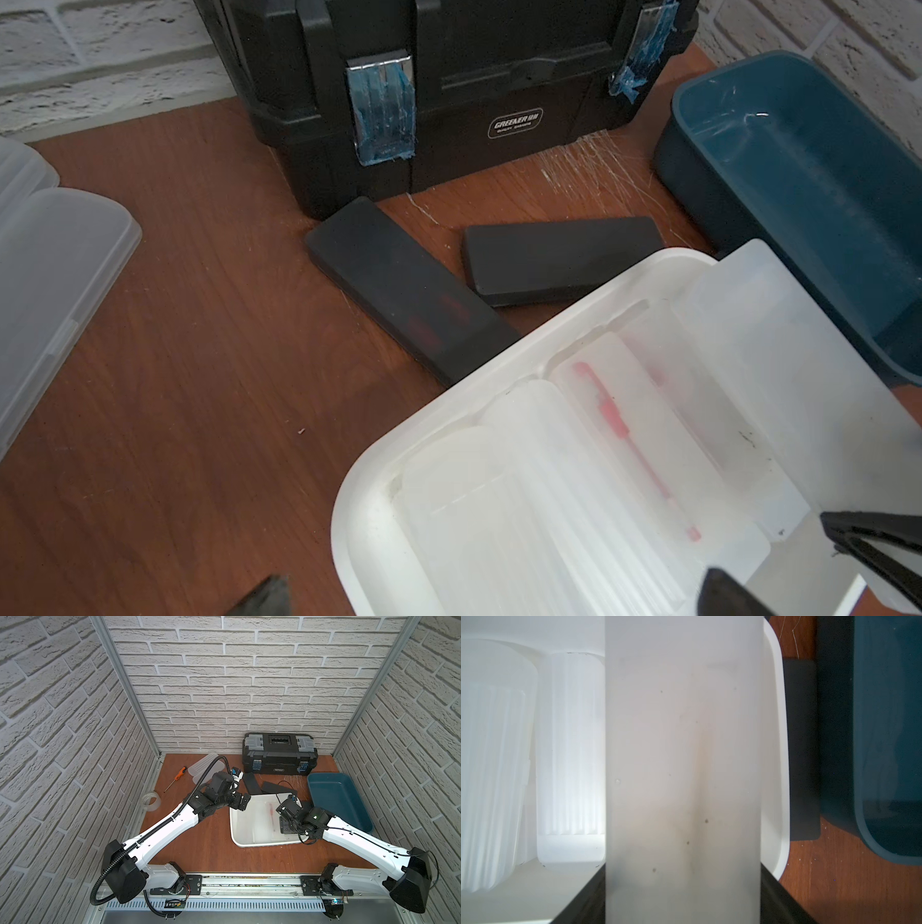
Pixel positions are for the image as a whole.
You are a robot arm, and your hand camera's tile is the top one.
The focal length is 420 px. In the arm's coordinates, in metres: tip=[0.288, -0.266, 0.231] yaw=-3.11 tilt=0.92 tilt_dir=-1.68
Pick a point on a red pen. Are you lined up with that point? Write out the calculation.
Red pen: at (613, 418)
Spot straight below the gripper: (447, 568)
Error right in the picture ~ 0.133 m
Error up in the picture ~ 0.103 m
Picture right, in the arm's axes = (cos(yaw), sin(yaw)) = (cos(-3.11), sin(-3.11)) = (-1.000, -0.032)
Picture up, in the arm's axes = (-sin(yaw), cos(yaw)) = (0.032, -1.000)
Move = error right * picture right + error up * picture up = 0.133 * (-1.000, -0.032) + 0.103 * (0.032, -1.000) = (-0.130, -0.107) m
Target = tip + move = (0.288, -0.266) + (-0.130, -0.107) = (0.158, -0.373) m
Length of the move = sqrt((-0.130)**2 + (-0.107)**2) = 0.168 m
Lined up (within 0.02 m)? 0.168 >= 0.02, so no
